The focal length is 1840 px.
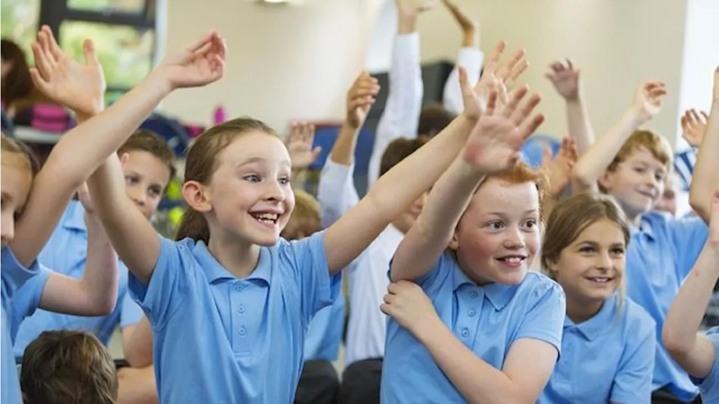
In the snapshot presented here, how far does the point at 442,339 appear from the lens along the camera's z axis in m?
3.26

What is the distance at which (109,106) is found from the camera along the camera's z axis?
10.3 feet

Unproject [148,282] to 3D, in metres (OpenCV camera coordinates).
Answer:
(-0.37, 0.14, 3.25)

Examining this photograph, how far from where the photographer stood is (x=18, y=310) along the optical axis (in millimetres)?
3236

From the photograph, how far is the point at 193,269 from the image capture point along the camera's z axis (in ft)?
10.9

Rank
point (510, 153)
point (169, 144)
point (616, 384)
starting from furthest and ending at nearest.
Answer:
1. point (169, 144)
2. point (616, 384)
3. point (510, 153)

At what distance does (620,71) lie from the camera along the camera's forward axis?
33.5ft

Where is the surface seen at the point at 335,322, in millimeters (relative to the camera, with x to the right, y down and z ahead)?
(-68, 346, 5258)

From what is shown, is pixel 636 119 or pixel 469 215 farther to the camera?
pixel 636 119

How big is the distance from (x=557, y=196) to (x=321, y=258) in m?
2.08

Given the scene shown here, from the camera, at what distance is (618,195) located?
5.53 m

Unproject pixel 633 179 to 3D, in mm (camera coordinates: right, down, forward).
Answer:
(817, -66, 5484)

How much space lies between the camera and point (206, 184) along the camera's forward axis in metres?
3.42

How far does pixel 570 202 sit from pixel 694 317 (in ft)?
3.13

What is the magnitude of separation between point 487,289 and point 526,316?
0.09m

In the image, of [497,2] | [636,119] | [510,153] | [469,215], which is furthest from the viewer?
[497,2]

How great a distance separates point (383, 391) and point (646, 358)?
3.34ft

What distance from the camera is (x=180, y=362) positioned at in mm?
3248

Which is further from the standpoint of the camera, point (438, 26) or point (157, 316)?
point (438, 26)

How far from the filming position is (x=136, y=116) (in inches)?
118

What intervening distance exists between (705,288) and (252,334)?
0.90 metres

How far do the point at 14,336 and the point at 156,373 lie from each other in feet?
0.90

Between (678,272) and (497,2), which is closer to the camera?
(678,272)
